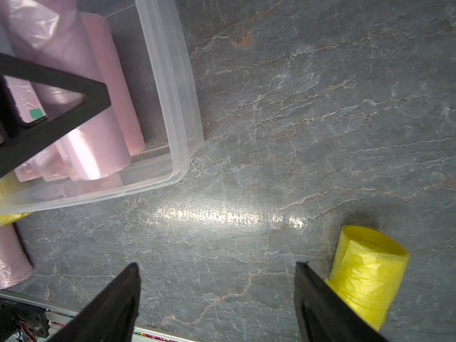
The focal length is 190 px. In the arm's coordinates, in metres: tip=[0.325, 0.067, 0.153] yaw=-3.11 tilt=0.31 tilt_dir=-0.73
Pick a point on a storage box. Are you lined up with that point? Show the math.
Storage box: pixel (144, 22)
Spot straight below the gripper: (243, 181)
Offset right in the image ≈ -0.058 m
Offset up in the image ≈ 0.125 m
Image right, in the arm's axes = (cos(yaw), sin(yaw)) = (cos(-3.11), sin(-3.11)) = (-1.000, -0.032)
Image up, in the arm's axes = (-sin(yaw), cos(yaw)) = (0.032, -1.000)
Move = offset right × image right + offset up × image up = -0.058 × (-1.000, -0.032) + 0.125 × (0.032, -1.000) = (0.062, -0.123) m
New position = tip + move = (0.325, 0.067) + (0.062, -0.123) = (0.387, -0.056) m
Distance to move = √(0.062² + (-0.123)²) = 0.138 m
Lined up (within 0.02 m)? 0.138 ≥ 0.02, so no
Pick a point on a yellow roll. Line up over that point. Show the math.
Yellow roll: pixel (370, 262)
Spot straight below the gripper: (243, 181)
Offset right in the image ≈ 0.119 m
Offset up in the image ≈ -0.046 m
Image right, in the arm's axes = (cos(yaw), sin(yaw)) = (cos(-3.11), sin(-3.11)) = (-1.000, -0.032)
Image up, in the arm's axes = (-sin(yaw), cos(yaw)) = (0.032, -1.000)
Move = offset right × image right + offset up × image up = 0.119 × (-1.000, -0.032) + (-0.046) × (0.032, -1.000) = (-0.120, 0.042) m
New position = tip + move = (0.325, 0.067) + (-0.120, 0.042) = (0.205, 0.109) m
Distance to move = √((-0.120)² + 0.042²) = 0.127 m
Lined up already (within 0.02 m)? 0.127 ≥ 0.02, so no
